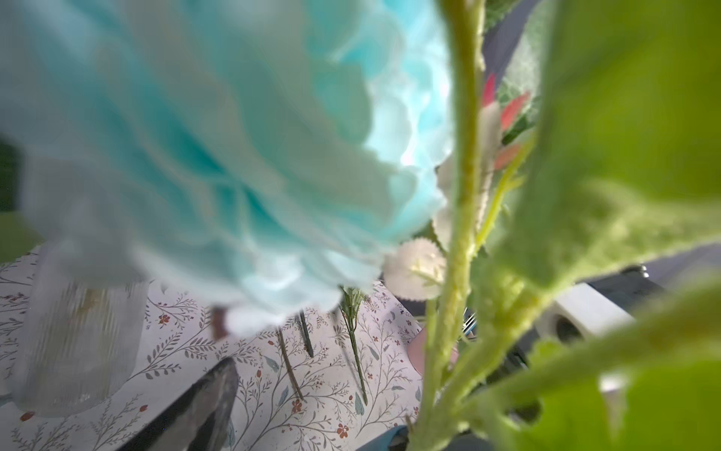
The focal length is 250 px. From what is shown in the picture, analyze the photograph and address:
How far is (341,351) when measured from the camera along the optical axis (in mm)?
473

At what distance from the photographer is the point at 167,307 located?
0.363 meters

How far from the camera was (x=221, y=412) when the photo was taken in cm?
8.6

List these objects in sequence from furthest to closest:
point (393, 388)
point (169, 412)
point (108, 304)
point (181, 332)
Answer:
point (393, 388) → point (181, 332) → point (108, 304) → point (169, 412)

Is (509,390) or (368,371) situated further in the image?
(368,371)

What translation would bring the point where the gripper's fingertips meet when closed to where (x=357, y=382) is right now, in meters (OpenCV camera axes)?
(-0.006, 0.205, 0.347)

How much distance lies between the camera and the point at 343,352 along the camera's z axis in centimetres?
47.4

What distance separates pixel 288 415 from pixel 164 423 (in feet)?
1.125

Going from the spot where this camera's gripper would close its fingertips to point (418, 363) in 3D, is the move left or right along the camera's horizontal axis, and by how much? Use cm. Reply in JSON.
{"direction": "right", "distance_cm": 12.3}

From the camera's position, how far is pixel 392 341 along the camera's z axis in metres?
0.570

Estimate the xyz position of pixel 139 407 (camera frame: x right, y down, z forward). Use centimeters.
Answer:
(-23.7, 18.2, 26.9)

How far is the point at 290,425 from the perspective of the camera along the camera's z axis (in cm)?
33.6

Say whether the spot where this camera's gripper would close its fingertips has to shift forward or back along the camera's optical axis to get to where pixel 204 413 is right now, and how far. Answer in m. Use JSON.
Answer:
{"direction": "back", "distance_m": 0.018}

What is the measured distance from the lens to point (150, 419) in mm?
267

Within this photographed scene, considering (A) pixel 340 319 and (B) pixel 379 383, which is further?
(A) pixel 340 319

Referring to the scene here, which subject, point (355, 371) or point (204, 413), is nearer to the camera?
point (204, 413)

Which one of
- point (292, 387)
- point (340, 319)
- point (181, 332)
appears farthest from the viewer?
point (340, 319)

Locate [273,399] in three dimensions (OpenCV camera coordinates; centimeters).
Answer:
(-12.0, 22.5, 34.8)

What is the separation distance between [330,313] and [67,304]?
386 millimetres

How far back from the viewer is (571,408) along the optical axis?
67 millimetres

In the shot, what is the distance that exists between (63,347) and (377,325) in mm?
484

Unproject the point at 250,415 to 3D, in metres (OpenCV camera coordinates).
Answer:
(-0.140, 0.225, 0.319)

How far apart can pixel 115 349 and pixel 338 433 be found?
0.288 metres

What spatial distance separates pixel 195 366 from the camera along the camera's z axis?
1.075 ft

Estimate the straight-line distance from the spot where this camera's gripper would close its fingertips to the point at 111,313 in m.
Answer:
0.262

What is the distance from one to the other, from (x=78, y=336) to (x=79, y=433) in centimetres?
9.6

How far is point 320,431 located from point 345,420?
4.5 centimetres
